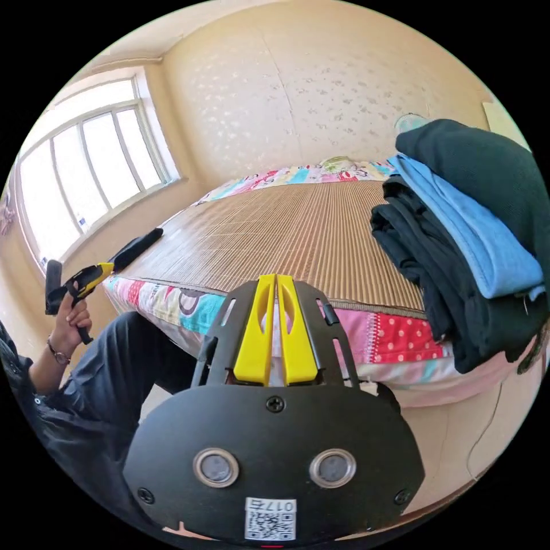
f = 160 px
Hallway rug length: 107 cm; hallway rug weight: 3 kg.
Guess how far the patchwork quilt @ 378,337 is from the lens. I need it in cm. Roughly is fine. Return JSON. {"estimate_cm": 20}
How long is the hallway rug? The hallway rug is 107 cm long.
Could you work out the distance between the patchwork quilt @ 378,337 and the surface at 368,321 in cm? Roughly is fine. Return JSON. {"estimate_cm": 3}
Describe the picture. A fisheye view shows a black gripper with yellow jaws in front of a bed with a bamboo-like mat, a pile of dark and blue clothes on the right, and a person on the left holding a black and yellow device near a window.
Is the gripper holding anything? No, nothing
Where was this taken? It was taken in a bedroom with a large window and patterned wallpaper.
